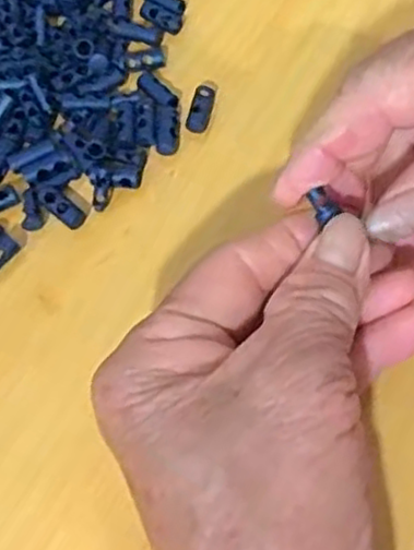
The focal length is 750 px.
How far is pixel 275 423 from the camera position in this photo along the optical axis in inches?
6.75

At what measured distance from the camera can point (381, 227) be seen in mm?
211

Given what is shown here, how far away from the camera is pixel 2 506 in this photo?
246 millimetres

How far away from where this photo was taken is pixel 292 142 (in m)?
0.280

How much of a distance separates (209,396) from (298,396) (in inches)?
0.87

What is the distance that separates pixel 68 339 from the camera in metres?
0.263

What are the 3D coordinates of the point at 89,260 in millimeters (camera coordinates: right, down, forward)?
(-42, -6, 277)

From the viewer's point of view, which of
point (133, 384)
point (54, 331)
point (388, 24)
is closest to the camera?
point (133, 384)

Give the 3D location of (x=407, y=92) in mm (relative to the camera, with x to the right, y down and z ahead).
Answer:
(54, -49, 194)

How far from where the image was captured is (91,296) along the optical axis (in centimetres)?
26.7

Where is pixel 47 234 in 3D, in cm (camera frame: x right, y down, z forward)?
(-5.9, -1.6, 28.5)

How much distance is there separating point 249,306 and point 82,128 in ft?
0.399

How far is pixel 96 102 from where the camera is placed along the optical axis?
29.5 centimetres

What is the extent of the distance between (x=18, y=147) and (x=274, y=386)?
0.164 meters

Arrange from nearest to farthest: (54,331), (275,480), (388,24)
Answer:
(275,480), (54,331), (388,24)

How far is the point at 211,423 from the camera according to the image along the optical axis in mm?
176

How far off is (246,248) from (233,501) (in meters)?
0.072

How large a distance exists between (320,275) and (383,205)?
0.030 m

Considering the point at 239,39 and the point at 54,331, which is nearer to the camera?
the point at 54,331

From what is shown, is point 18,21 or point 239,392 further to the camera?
point 18,21

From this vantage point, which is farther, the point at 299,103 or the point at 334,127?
the point at 299,103

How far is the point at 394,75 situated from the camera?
0.193m

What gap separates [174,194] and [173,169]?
0.039 feet
